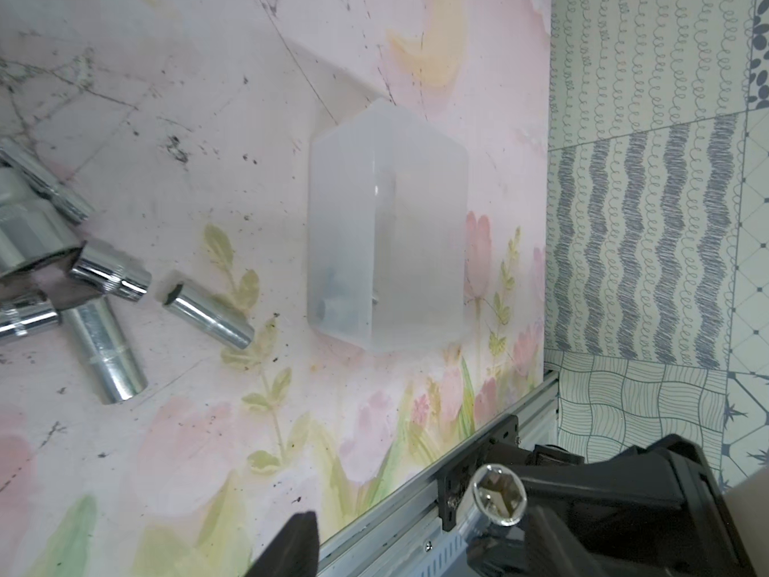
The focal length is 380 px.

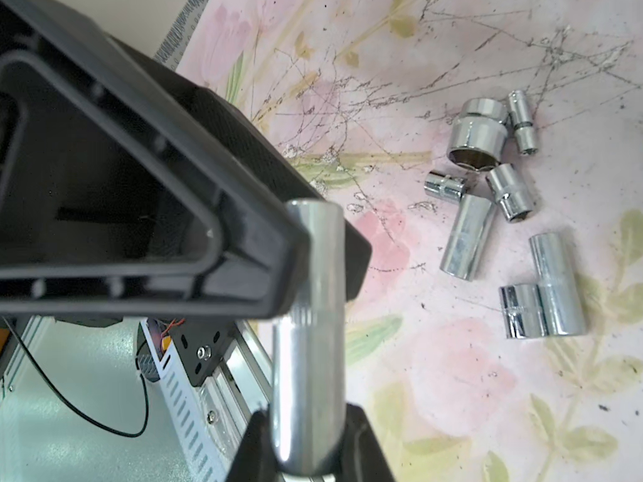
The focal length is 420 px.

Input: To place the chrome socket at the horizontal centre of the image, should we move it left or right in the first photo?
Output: right
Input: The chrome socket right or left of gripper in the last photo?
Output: right
